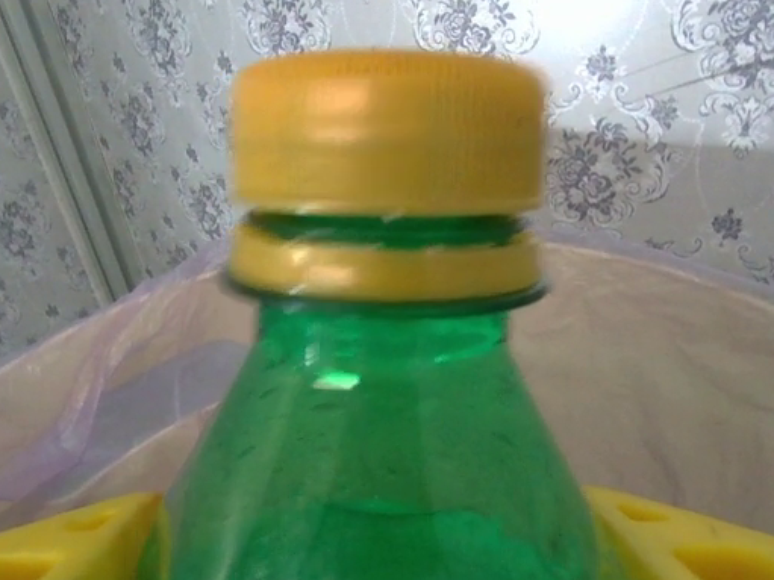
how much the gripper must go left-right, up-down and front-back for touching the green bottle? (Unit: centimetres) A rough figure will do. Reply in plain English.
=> My fingers reach the green bottle once I move 0 cm right, 2 cm up and 2 cm back.
